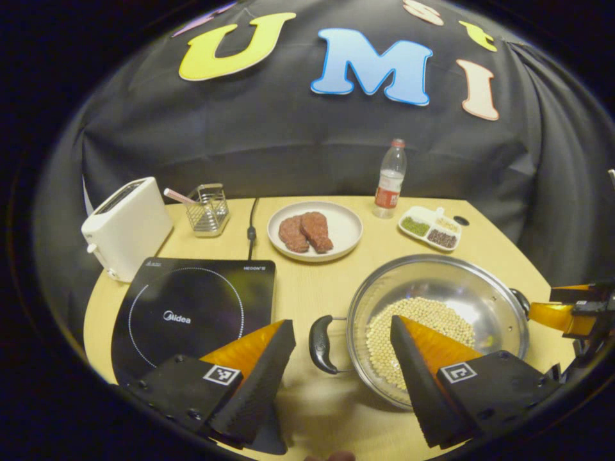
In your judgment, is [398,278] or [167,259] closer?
[398,278]

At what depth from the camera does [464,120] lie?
0.415m

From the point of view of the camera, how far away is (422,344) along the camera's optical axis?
0.087 meters

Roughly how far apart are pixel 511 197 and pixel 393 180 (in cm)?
56.3

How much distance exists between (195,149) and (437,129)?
72.6cm

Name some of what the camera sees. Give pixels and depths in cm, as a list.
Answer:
- cooktop (191,310): 24.1 cm

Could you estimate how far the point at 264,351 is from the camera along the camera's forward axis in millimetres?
98

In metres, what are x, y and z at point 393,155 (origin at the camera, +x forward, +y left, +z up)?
(0.430, -0.199, 0.208)

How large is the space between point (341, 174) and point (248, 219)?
1.030 feet

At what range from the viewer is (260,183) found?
0.601 meters

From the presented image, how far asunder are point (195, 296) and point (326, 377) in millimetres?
228

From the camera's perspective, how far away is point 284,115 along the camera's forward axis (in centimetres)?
46.7

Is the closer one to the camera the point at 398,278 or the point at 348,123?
the point at 398,278

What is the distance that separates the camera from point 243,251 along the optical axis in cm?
44.0

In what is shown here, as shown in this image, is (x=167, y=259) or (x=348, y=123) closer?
(x=167, y=259)

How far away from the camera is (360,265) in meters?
0.389

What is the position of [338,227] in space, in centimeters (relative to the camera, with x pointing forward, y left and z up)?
(48.9, -7.4, 0.8)

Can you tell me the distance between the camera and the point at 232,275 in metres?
0.303
